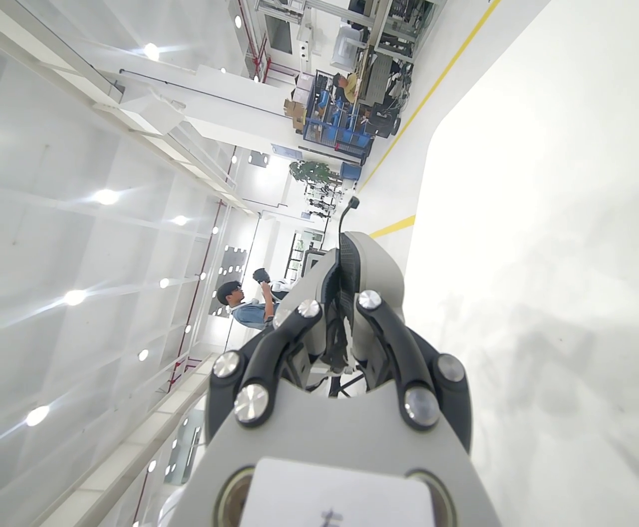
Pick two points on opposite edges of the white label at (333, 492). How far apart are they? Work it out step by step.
Physical size ≈ 3.6 cm
Edge pixels: (249, 492), (429, 492)
Size in pixels = 429 - 249 = 180 px
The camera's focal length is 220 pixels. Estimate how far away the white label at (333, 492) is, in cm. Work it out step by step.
Distance from the camera = focal length * physical size / size in pixels = 220 * 3.6 / 180 = 4.4 cm
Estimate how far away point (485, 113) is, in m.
0.35
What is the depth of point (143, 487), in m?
4.79
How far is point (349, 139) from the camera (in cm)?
457.3
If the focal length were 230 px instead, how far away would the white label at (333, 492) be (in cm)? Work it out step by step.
Distance from the camera = focal length * physical size / size in pixels = 230 * 3.6 / 180 = 4.6 cm
